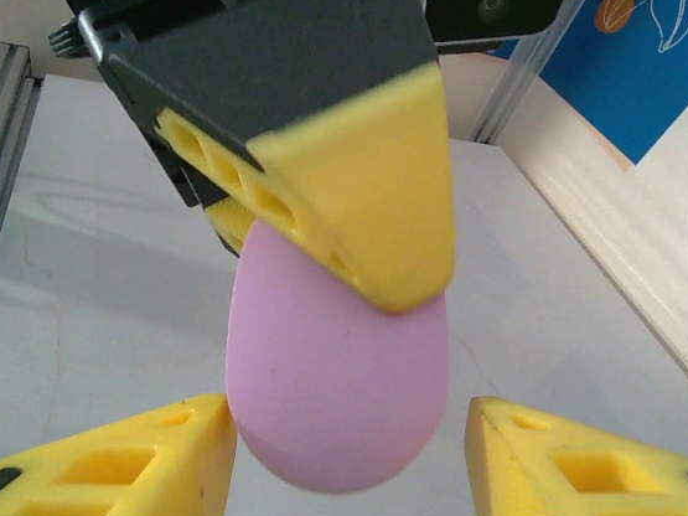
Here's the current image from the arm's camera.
### Compute the depth of the pink case at column 335, row 381 in camera coordinates. Report lengths in cm.
Around 8.3 centimetres

### Depth to the spot at pixel column 129, row 51, please. Report lengths in cm.
Around 8.5 centimetres

### What's the range from the camera to the spot at pixel column 315, row 297 in cm?
Around 8.6 centimetres

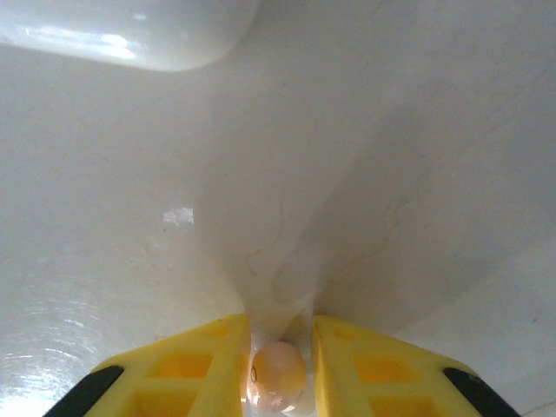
### Compute the depth of the white glossy case at column 130, row 35 in camera coordinates. Report lengths in cm.
Around 5.8 centimetres

### Depth to the pale pink earbud at column 279, row 374, please. Report lengths in cm.
Around 8.9 centimetres

### What's the range from the camera to the spot at pixel column 443, row 309 in cm?
Around 8.4 centimetres

